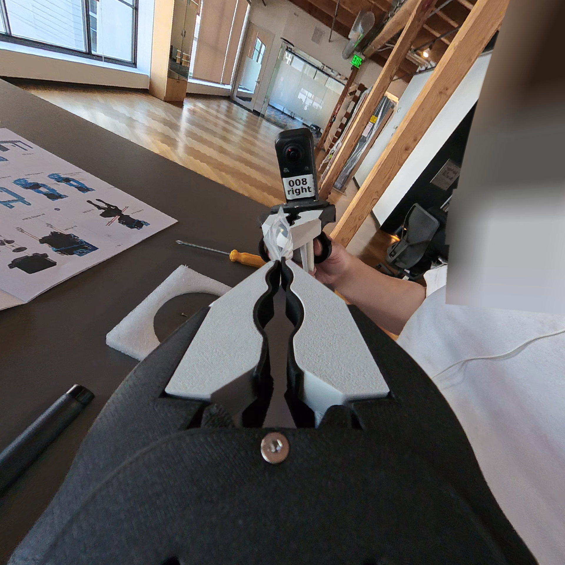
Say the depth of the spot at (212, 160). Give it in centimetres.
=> About 365.5 centimetres.
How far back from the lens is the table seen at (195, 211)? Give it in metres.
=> About 0.408 metres.
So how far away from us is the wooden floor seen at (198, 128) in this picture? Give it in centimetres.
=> About 459.9 centimetres.
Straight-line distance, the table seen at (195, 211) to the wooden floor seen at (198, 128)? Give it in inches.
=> About 208.1 inches.
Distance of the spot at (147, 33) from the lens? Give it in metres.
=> About 4.418 metres.
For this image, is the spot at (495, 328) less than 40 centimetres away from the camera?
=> Yes.
